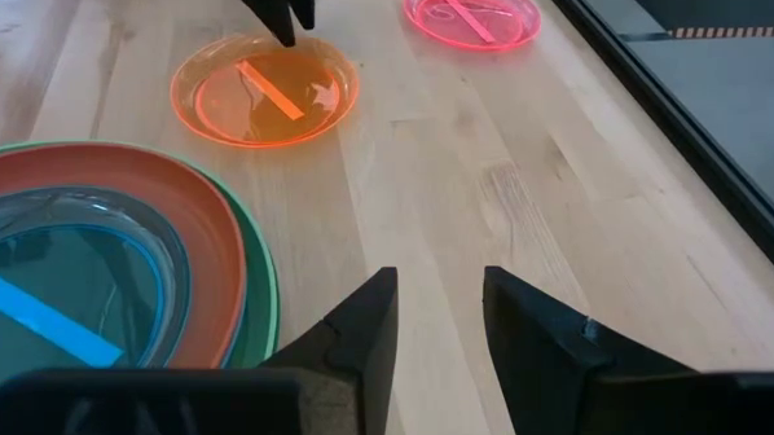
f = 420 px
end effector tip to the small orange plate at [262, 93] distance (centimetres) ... 31.7
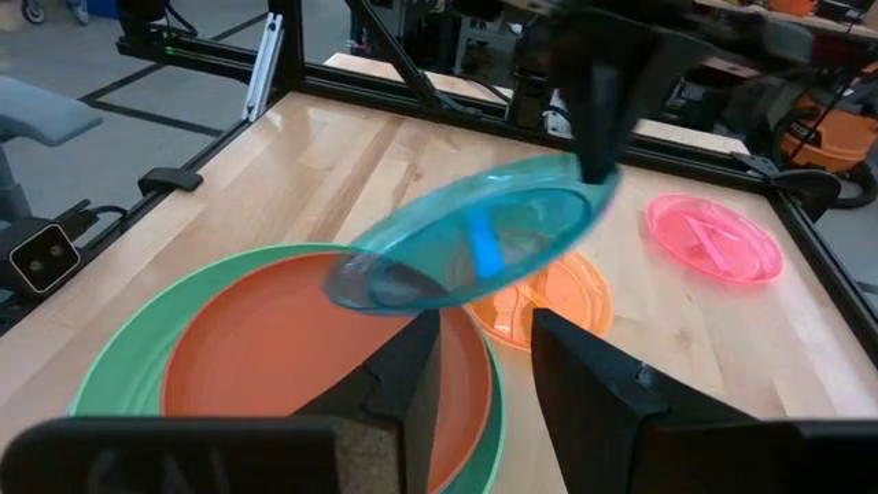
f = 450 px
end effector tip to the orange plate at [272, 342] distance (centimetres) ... 23.6
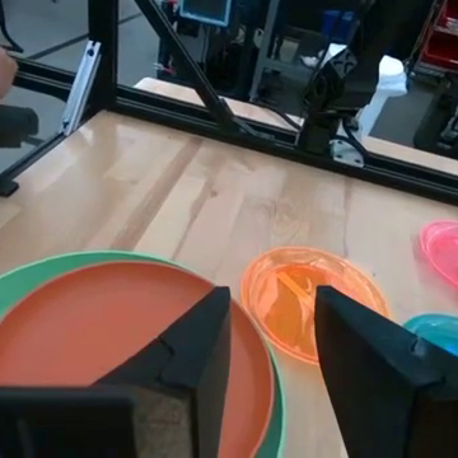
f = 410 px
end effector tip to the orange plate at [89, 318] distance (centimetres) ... 24.6
